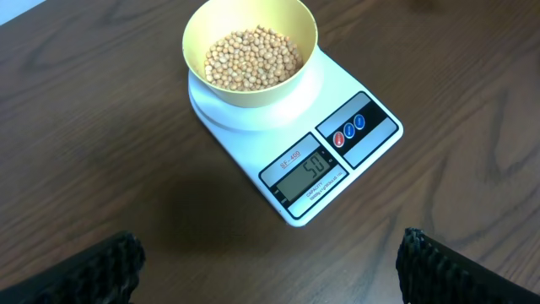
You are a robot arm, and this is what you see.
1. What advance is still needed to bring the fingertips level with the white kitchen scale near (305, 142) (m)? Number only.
0.172
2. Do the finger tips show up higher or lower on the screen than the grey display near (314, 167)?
Lower.
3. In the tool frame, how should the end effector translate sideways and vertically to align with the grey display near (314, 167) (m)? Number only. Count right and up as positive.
0.040, -0.054
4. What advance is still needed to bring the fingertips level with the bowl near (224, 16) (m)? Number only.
0.233
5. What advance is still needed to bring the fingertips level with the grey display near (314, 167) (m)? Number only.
0.155
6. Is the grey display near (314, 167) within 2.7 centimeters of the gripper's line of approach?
No.
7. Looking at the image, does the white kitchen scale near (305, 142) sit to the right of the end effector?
Yes.
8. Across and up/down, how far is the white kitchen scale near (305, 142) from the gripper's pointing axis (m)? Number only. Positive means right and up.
0.032, -0.036
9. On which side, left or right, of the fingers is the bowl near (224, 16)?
left
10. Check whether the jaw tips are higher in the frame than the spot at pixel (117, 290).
Yes.
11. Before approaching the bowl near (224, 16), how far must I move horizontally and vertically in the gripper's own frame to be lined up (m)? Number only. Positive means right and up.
-0.048, 0.074
